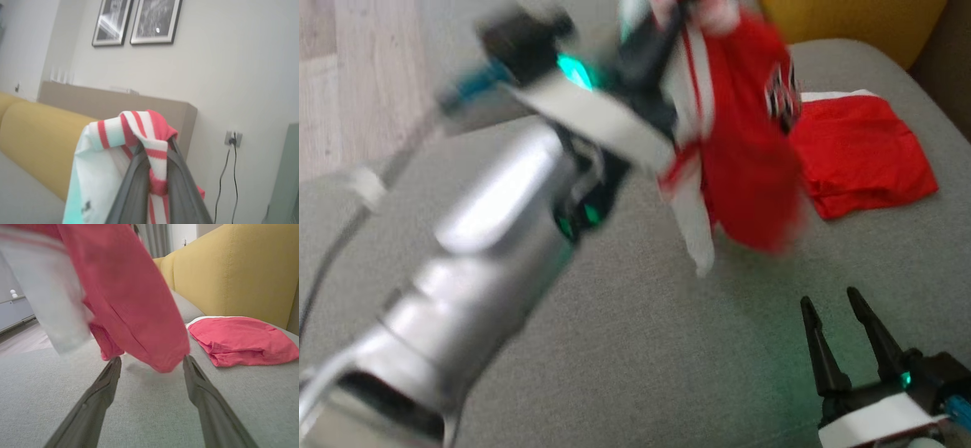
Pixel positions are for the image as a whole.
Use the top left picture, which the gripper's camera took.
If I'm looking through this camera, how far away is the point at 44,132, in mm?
769 mm.

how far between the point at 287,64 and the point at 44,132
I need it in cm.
137.3 cm.

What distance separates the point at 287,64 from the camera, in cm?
82.6 cm.

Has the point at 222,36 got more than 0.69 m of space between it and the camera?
Yes.

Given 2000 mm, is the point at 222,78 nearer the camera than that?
Yes.

